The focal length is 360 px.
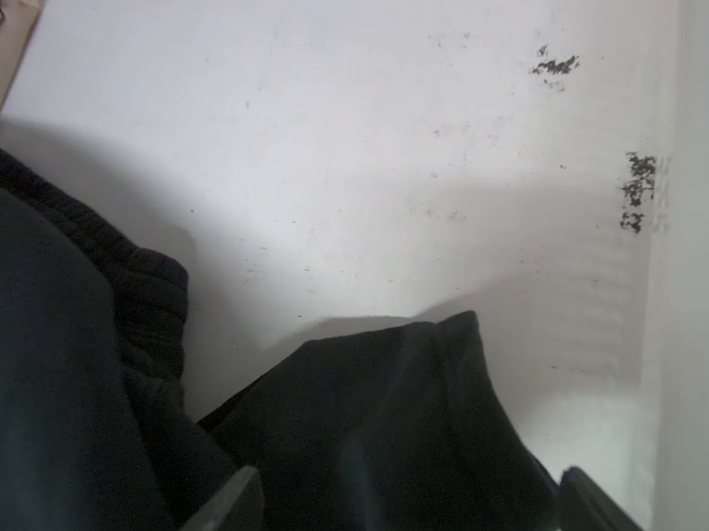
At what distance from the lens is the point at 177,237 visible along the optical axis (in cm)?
26.6

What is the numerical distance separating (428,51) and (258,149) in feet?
0.438

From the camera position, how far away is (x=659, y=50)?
7.88 inches

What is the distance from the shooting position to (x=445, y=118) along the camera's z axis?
0.760ft

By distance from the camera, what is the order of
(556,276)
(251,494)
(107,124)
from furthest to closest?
(107,124) → (556,276) → (251,494)

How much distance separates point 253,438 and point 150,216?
16.5cm

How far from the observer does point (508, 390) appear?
0.179 meters

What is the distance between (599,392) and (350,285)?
0.146 meters

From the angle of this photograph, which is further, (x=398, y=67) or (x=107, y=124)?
(x=107, y=124)

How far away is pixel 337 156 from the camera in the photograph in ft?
0.811

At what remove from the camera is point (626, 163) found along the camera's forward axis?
0.189 meters

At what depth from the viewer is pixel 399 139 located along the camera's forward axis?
237 mm

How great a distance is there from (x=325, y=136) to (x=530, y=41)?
0.149 metres

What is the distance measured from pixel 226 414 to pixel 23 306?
99mm

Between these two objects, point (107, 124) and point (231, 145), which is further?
point (107, 124)

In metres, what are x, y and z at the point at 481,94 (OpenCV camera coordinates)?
(0.084, -0.104, 0.229)

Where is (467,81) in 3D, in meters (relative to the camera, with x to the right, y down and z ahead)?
(0.076, -0.114, 0.234)

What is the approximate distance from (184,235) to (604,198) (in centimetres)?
26.6

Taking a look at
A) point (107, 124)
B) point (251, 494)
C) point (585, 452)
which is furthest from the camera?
point (107, 124)

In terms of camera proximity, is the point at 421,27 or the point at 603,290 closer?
the point at 603,290

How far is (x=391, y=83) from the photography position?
0.251m

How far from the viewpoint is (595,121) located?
0.661 ft

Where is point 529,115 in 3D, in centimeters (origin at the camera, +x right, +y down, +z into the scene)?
(11.0, -8.9, 21.5)
